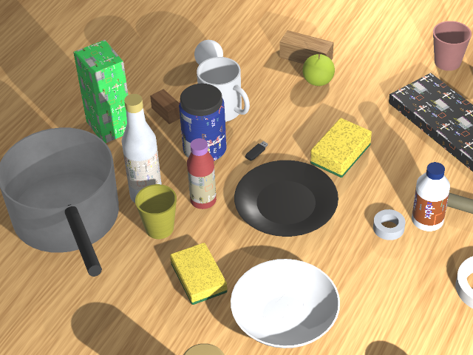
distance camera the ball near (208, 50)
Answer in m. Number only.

2.05

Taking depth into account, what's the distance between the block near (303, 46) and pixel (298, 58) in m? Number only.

0.03

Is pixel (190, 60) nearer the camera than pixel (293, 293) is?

nope

